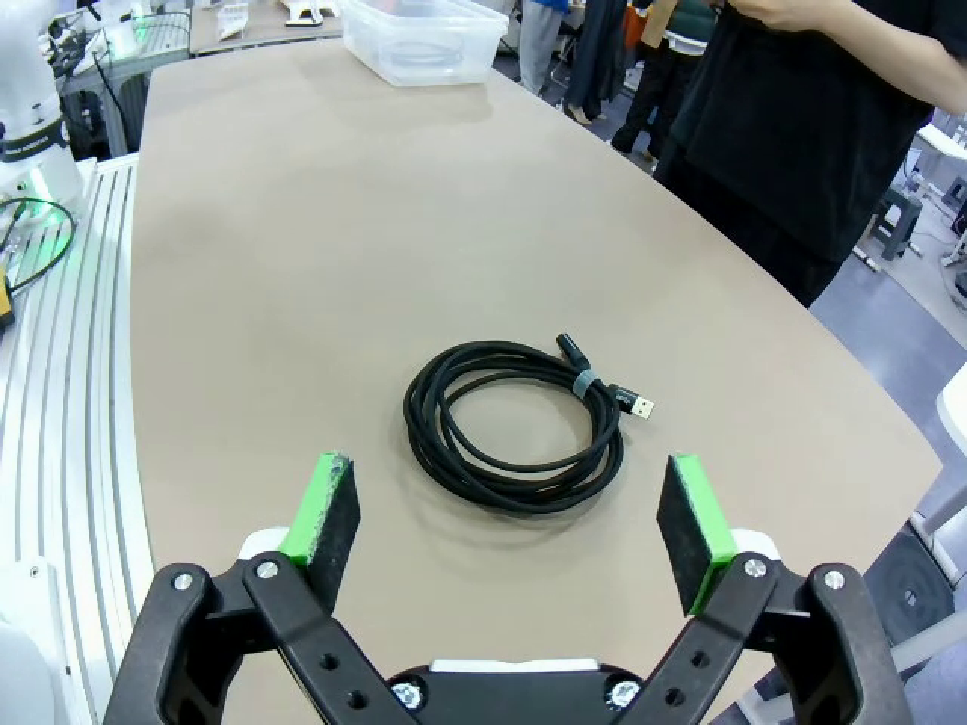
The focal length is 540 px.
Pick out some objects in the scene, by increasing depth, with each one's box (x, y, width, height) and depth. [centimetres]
coiled black USB cable: [403, 334, 250, 180], 30.6 cm
clear plastic container: [340, 0, 168, 86], 68.2 cm
gray stool: [873, 187, 49, 73], 260.5 cm

